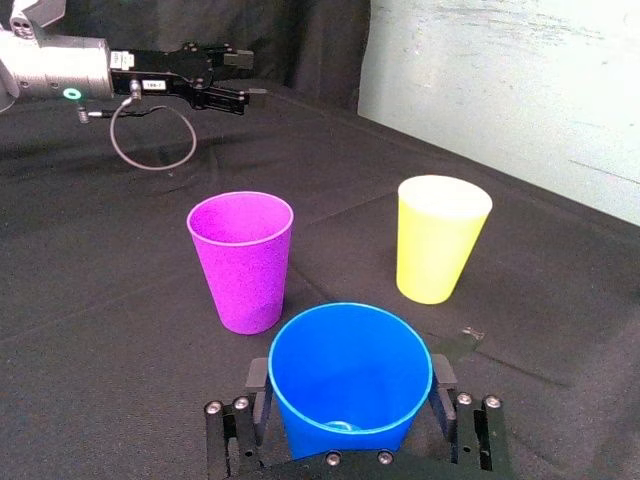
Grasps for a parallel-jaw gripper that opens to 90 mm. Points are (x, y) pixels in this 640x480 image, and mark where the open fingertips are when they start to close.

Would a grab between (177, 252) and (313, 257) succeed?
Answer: Yes

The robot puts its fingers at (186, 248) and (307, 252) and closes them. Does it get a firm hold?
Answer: Yes

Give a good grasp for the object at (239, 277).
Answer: [[176, 262], [309, 249]]

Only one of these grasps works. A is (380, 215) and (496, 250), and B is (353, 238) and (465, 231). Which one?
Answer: A

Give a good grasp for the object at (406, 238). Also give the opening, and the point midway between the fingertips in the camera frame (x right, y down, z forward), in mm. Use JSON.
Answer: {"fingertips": [[378, 221], [495, 246]], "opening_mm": 84, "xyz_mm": [81, -10, 288]}

